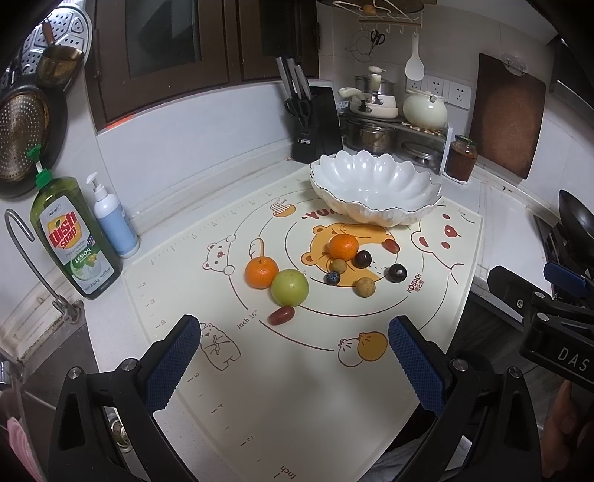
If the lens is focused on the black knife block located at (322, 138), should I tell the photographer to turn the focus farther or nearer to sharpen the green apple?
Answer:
nearer
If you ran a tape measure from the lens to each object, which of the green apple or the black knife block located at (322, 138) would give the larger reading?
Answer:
the black knife block
